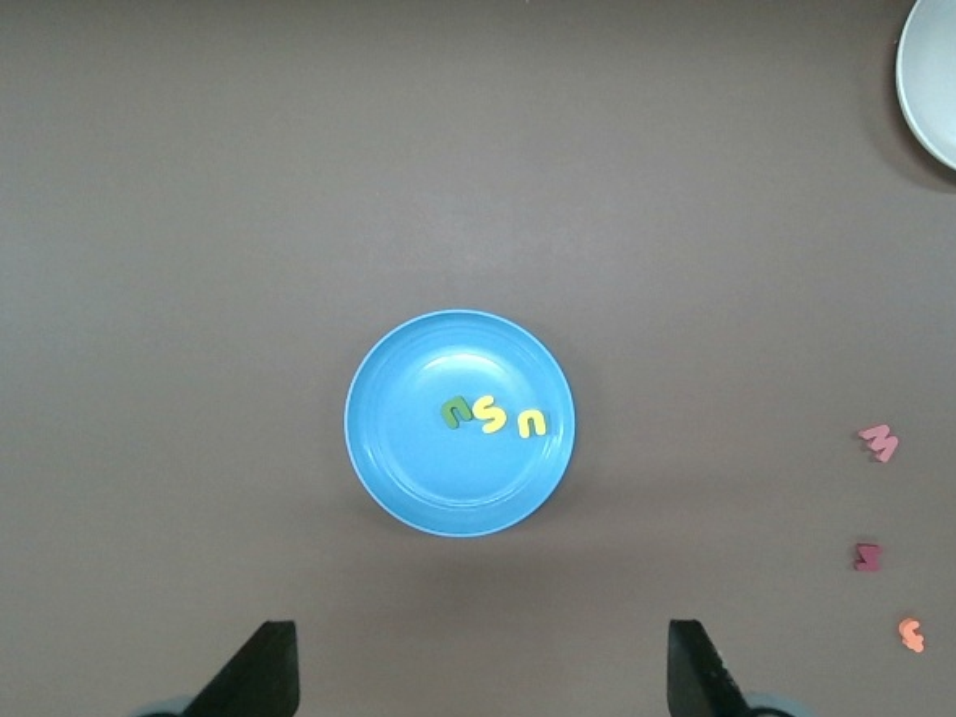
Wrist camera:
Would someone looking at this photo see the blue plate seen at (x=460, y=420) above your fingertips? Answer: Yes.
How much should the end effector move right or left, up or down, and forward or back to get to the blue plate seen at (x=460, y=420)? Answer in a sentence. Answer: You'd move 4.7 centimeters left, 0.6 centimeters up and 39.4 centimeters forward.
